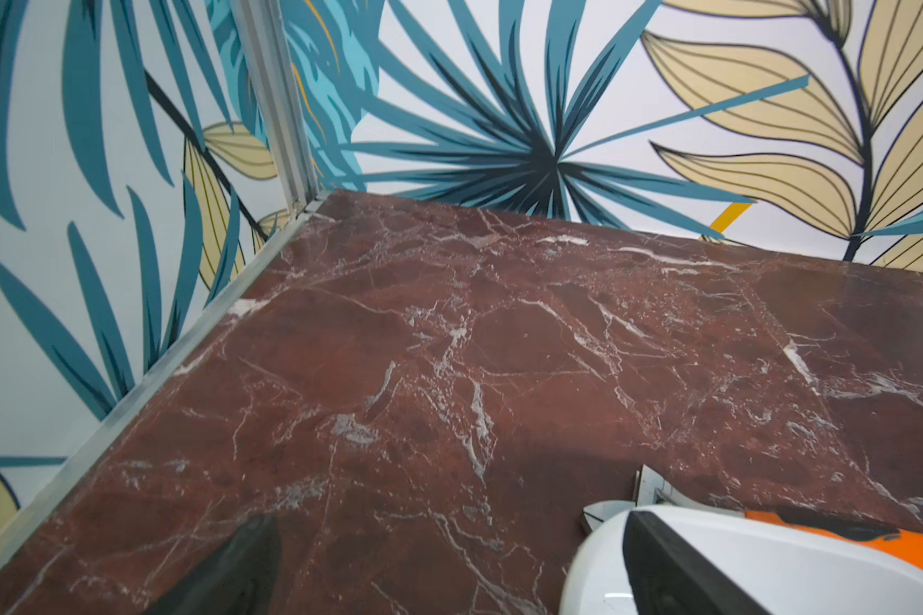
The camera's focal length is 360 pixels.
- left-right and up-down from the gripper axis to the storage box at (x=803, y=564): 136 millimetres to the right, 53 millimetres down.
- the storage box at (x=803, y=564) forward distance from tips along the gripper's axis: 22 millimetres.
